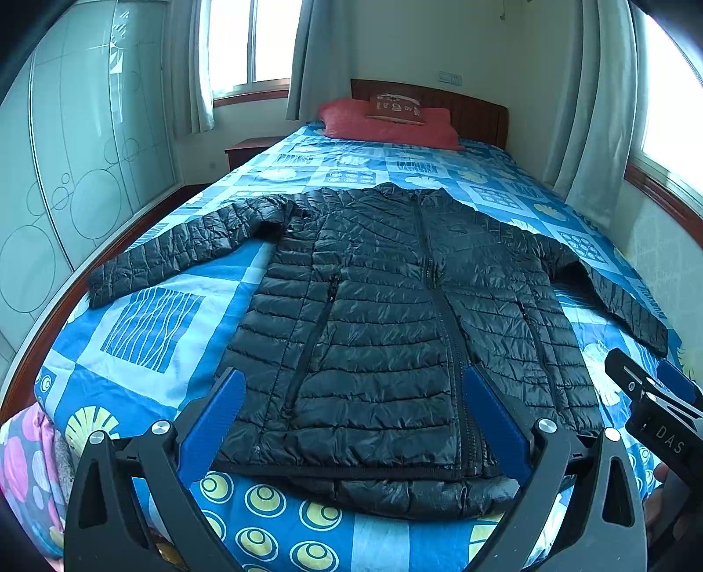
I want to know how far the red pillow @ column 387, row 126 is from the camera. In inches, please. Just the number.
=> 52.5
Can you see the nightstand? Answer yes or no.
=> yes
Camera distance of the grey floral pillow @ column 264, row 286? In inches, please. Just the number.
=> grey floral pillow not visible
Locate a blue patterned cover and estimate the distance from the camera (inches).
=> column 150, row 321, 12.7 in
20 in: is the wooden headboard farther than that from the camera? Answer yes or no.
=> yes
